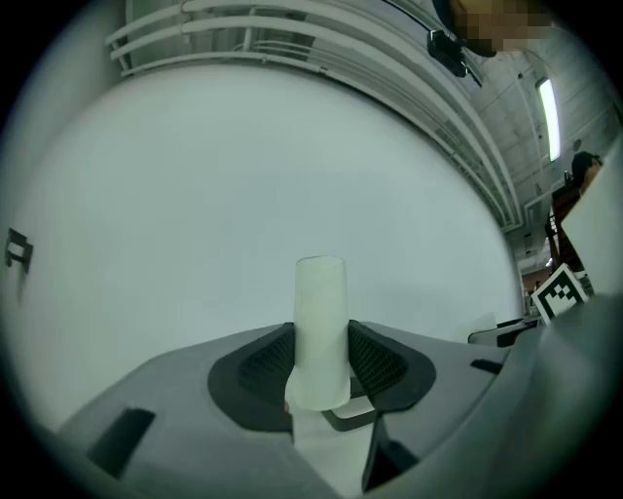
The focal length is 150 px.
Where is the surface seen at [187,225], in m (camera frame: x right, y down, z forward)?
(-0.215, -0.040, 0.203)

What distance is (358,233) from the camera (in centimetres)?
29.3

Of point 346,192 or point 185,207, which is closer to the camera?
point 185,207

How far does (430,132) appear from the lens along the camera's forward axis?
83.8 centimetres

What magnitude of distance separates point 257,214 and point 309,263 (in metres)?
0.186

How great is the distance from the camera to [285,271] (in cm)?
22.9

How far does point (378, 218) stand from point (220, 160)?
0.378m

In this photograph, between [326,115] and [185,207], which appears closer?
[185,207]

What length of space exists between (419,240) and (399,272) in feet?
0.439

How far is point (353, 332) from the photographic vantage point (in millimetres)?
87

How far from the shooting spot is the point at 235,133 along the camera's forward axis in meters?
0.293

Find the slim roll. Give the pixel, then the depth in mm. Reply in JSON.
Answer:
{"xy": [320, 313], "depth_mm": 92}

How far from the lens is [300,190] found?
0.930 ft

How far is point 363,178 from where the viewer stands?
1.156ft

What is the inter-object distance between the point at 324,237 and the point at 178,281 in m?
0.255

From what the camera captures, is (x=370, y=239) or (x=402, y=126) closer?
(x=370, y=239)

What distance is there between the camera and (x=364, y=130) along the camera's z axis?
460mm

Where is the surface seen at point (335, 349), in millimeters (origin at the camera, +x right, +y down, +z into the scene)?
(14, 68, 88)
